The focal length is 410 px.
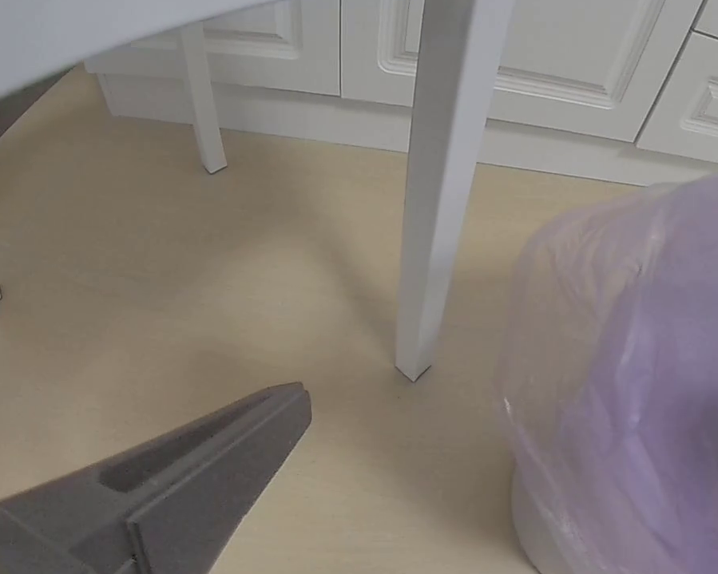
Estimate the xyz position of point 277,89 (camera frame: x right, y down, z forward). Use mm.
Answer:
(-117, -248, 513)

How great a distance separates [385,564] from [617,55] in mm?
553

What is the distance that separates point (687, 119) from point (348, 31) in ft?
1.482

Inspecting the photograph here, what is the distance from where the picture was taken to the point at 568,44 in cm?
36.2

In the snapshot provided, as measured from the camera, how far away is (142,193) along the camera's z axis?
531mm

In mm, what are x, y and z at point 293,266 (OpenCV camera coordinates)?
(-71, -21, 467)

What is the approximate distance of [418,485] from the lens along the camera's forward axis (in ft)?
1.118

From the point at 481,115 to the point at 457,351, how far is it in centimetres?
28.3

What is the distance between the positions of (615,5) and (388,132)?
1.080ft

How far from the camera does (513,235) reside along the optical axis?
0.480 m

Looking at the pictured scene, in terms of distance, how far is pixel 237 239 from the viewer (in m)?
0.489

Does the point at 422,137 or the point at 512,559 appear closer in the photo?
the point at 422,137

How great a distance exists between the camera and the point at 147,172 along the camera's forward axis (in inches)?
21.68

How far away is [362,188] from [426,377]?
25.6 centimetres

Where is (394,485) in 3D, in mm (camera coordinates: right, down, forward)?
(21, 165, 342)

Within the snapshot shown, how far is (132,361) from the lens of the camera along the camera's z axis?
41.0 centimetres

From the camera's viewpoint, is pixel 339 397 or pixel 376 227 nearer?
pixel 339 397

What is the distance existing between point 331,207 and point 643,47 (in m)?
0.422

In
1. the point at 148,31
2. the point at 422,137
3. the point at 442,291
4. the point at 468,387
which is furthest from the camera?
the point at 468,387

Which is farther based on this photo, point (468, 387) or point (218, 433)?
point (468, 387)

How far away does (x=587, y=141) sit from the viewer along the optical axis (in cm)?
47.2

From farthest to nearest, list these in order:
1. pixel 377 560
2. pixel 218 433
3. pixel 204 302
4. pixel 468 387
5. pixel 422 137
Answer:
1. pixel 204 302
2. pixel 468 387
3. pixel 377 560
4. pixel 422 137
5. pixel 218 433

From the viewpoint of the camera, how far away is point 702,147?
1.374 ft
